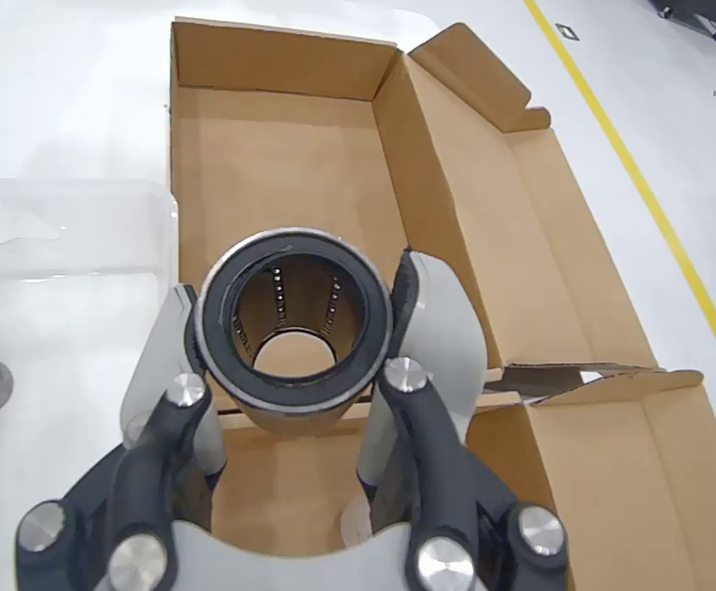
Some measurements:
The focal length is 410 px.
(1) More than 80 cm between the camera and the point at 523,147? True or false?
Solution: False
(2) Looking at this photo, what's the depth of the point at 694,54? A rough figure will do. Use a full sentence.
Solution: Along the camera's viewing axis, the point at 694,54 is 279 cm out.
(3) How far away from the viewer does the point at 251,542 sit? A rough figure will do. Use a full sentence.
Solution: The point at 251,542 appears at a camera distance of 25 cm.
(4) What's the distance to the point at 597,236 from the camera position? A rough figure will do. Use a full sentence.
Solution: The point at 597,236 appears at a camera distance of 49 cm.
(5) how far between the point at 523,147 and the point at 597,236
A rough figure will do. Use a full sentence.
Solution: The direct distance between the point at 523,147 and the point at 597,236 works out to 14 cm.
(6) Depth check: which is nearer the camera, the point at 274,18 or the point at 138,243? Use a full sentence.
Solution: The point at 274,18 and the point at 138,243 differ in depth, and the closer of them is the point at 138,243.
(7) Say how far the point at 694,54 is from the point at 274,18. A rough figure will do. Use a full sentence.
Solution: Taking depth into account, the point at 694,54 and the point at 274,18 are 358 cm apart.
